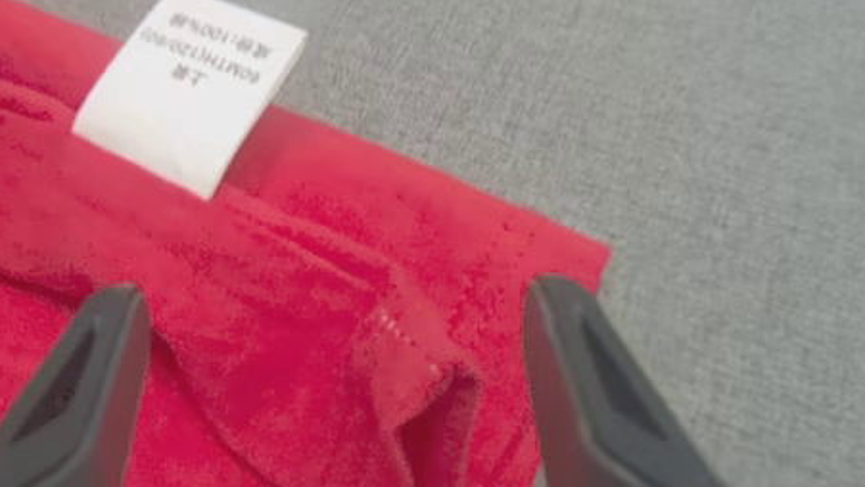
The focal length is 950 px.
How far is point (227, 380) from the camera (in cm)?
14.3
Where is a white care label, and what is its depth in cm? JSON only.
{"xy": [206, 60], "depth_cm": 14.9}
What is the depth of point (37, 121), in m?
0.15
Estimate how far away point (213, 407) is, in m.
0.14
